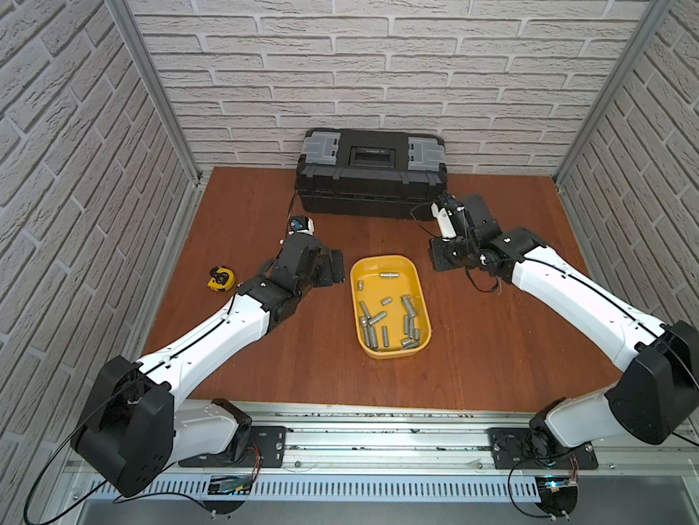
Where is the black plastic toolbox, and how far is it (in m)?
(347, 172), 1.005 m
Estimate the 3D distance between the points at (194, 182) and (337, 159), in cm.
54.7
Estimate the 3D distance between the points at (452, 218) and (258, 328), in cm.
36.2
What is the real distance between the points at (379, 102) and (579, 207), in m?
0.693
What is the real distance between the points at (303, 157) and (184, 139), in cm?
40.2
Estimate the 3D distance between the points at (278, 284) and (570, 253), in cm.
82.4
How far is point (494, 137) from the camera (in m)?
1.165
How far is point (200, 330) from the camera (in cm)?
50.7
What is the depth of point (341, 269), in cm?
77.1
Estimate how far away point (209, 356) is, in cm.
47.9
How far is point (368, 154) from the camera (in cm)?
105.0
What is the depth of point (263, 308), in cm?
57.1
